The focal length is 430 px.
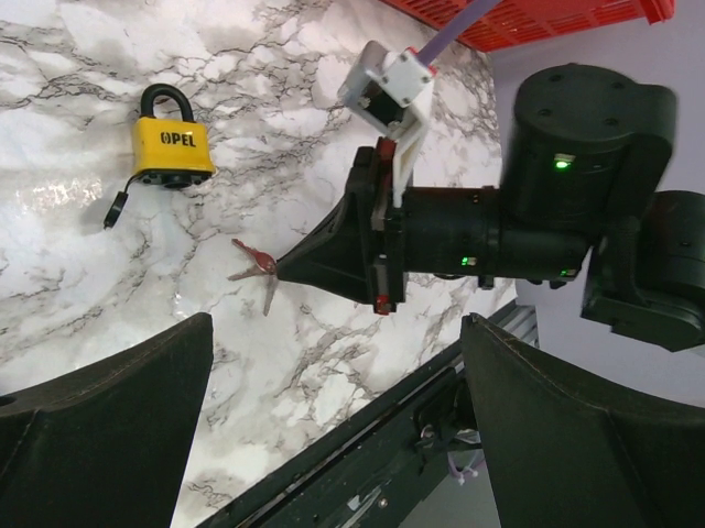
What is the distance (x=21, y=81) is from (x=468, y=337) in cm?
27.3

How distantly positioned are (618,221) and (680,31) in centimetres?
55.8

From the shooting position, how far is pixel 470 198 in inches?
10.15

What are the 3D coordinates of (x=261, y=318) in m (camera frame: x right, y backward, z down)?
(-0.077, -0.356, 0.041)

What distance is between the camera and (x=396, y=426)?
491 millimetres

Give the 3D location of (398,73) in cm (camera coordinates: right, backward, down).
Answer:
(2.0, -20.0, -9.1)

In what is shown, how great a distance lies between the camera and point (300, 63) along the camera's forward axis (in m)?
0.391

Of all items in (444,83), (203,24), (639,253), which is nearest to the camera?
(639,253)

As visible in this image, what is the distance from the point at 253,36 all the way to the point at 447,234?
24.2 centimetres

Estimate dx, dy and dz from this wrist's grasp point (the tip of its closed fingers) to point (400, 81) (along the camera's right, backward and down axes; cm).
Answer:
(2.8, -5.4, -10.7)

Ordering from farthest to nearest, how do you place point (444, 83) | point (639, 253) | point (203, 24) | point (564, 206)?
point (444, 83), point (203, 24), point (639, 253), point (564, 206)

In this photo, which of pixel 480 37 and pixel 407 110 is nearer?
pixel 407 110

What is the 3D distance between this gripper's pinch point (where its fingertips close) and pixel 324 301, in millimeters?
262

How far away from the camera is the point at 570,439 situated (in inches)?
2.93

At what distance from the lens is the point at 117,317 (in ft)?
0.895

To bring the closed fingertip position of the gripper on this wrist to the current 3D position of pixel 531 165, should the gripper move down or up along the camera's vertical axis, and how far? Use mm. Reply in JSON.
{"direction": "up", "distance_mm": 68}

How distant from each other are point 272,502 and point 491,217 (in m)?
0.298

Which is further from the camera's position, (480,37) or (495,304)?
(495,304)

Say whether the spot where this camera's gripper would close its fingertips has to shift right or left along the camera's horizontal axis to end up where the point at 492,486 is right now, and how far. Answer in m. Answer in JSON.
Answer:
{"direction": "right", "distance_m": 0.044}

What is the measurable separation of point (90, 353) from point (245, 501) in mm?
175

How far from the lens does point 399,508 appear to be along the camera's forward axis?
48.9cm

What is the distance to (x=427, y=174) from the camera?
1.806 feet

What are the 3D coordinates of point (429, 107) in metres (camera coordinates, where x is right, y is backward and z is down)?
(0.037, -0.215, -0.081)

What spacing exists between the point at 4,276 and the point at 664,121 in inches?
13.05

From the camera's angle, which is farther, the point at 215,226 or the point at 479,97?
the point at 479,97

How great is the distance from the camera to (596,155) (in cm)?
18.4

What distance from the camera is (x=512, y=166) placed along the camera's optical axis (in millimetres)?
214
